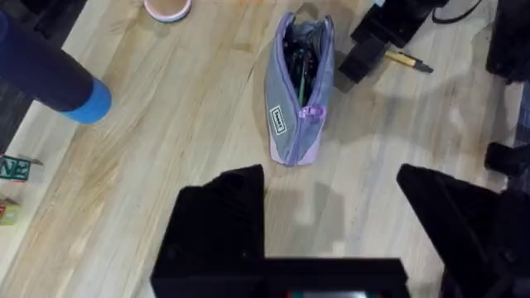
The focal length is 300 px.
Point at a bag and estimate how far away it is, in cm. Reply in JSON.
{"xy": [295, 114], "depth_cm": 40.8}
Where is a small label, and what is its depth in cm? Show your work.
Location: (280, 128)
Opposite edges: (274, 108), (282, 133)
Size in the image = √((282 − 274)² + (133 − 108)²) = 26 px
Real size ≈ 3.9 cm
Depth = focal length × real size / size in the image = 300 × 3.9 / 26 = 45.0 cm
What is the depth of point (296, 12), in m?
0.536
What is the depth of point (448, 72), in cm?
52.0
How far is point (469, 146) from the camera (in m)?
0.494
